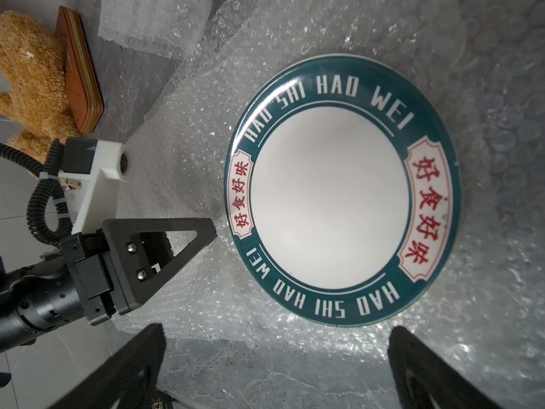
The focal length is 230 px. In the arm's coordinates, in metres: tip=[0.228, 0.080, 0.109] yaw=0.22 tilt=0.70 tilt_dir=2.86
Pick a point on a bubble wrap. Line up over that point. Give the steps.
Bubble wrap: pixel (512, 65)
Where the gripper would land: (358, 263)
Error right in the image: about 0.069 m
Error up in the image: about 0.112 m
Image right, in the arm's axes = (cos(yaw), sin(yaw)) = (cos(0.22), sin(0.22)) = (0.976, 0.218)
Image up, in the arm's axes = (-sin(yaw), cos(yaw)) = (-0.218, 0.976)
Move = error right * image right + error up * image up = 0.069 * (0.976, 0.218) + 0.112 * (-0.218, 0.976) = (0.043, 0.124) m
Goal = tip + move = (0.228, 0.080) + (0.043, 0.124) = (0.271, 0.204) m
Distance to move = sqrt(0.043^2 + 0.124^2) = 0.131 m
Lined up to begin with (within 0.02 m)? 0.131 >= 0.02, so no
